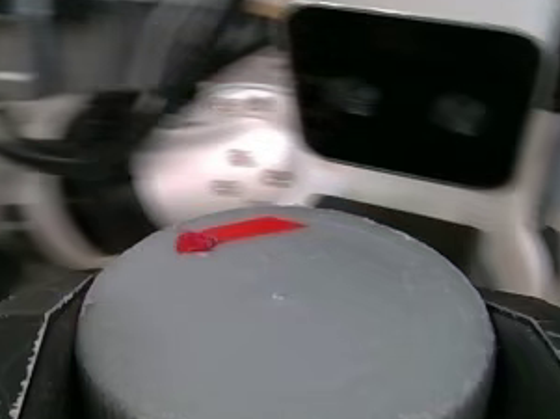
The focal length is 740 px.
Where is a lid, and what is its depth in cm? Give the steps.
Position in the image: (285, 362)
Endpoints: (80, 364), (490, 364)
Span in pixels = 490 − 80 = 410 px
Actual span ≈ 4.3 cm
Distance = focal length × actual span ÷ span in pixels = 740 × 4.3 ÷ 410 = 7.8 cm
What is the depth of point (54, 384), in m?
0.077
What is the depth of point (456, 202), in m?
0.141
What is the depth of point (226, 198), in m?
0.236
